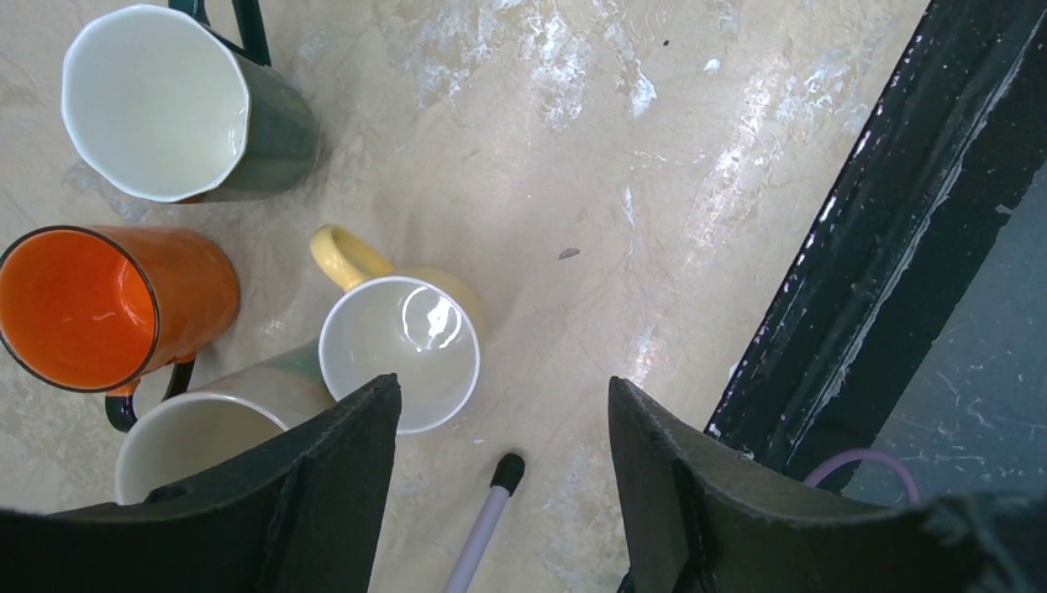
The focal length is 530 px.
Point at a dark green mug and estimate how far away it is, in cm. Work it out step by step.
Pixel: (161, 105)
Opposite edges: (132, 195), (233, 44)
Span in pixels = sqrt((233 - 132)^2 + (195 - 44)^2) = 182 px
Actual span: about 8.3 cm
Distance from the camera = focal length * actual span / span in pixels = 530 * 8.3 / 182 = 24.2 cm
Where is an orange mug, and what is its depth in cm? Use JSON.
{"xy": [87, 303], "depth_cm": 32.4}
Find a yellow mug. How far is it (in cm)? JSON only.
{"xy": [399, 352], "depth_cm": 36.0}
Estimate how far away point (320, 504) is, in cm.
9.0
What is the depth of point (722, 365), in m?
0.368
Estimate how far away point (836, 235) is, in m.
0.351
